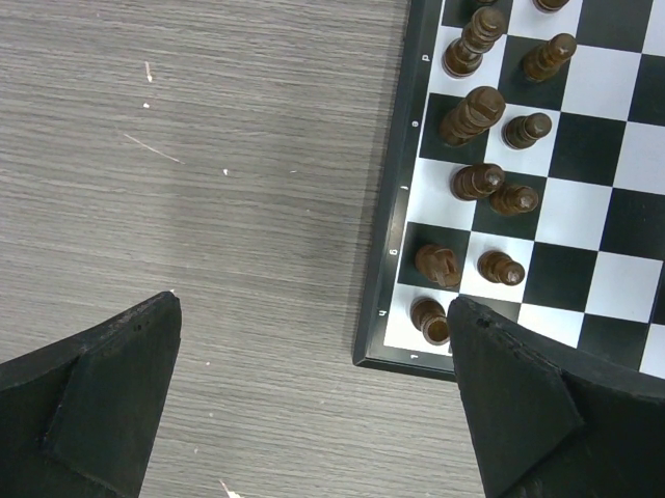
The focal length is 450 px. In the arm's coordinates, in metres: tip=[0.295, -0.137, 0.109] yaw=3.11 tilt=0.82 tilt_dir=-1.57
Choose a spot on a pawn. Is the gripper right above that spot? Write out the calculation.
Pawn: pixel (551, 54)
Where the gripper would land: (319, 275)
Gap right in the picture ≈ 0.100 m
Gap up in the picture ≈ 0.100 m
Picture right, in the arm's axes = (cos(yaw), sin(yaw)) = (cos(3.11), sin(3.11)) = (-1.000, 0.032)
Picture up, in the arm's axes = (-sin(yaw), cos(yaw)) = (-0.032, -1.000)
Move = gap right × picture right + gap up × picture up = 0.100 × (-1.000, 0.032) + 0.100 × (-0.032, -1.000) = (-0.103, -0.097) m
Target = tip + move = (0.295, -0.137) + (-0.103, -0.097) = (0.192, -0.234) m
Distance to move = √((-0.103)² + (-0.097)²) = 0.141 m
Lined up (within 0.02 m)? 0.141 ≥ 0.02, so no
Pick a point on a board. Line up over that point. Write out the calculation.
Board: pixel (636, 243)
Where the gripper would land: (319, 275)
Gap right in the picture ≈ 0.155 m
Gap up in the picture ≈ 0.019 m
Picture right, in the arm's axes = (cos(yaw), sin(yaw)) = (cos(3.11), sin(3.11)) = (-1.000, 0.032)
Picture up, in the arm's axes = (-sin(yaw), cos(yaw)) = (-0.032, -1.000)
Move = gap right × picture right + gap up × picture up = 0.155 × (-1.000, 0.032) + 0.019 × (-0.032, -1.000) = (-0.156, -0.014) m
Target = tip + move = (0.295, -0.137) + (-0.156, -0.014) = (0.139, -0.151) m
Distance to move = √((-0.156)² + (-0.014)²) = 0.157 m
Lined up to begin with (within 0.02 m)? 0.157 ≥ 0.02, so no
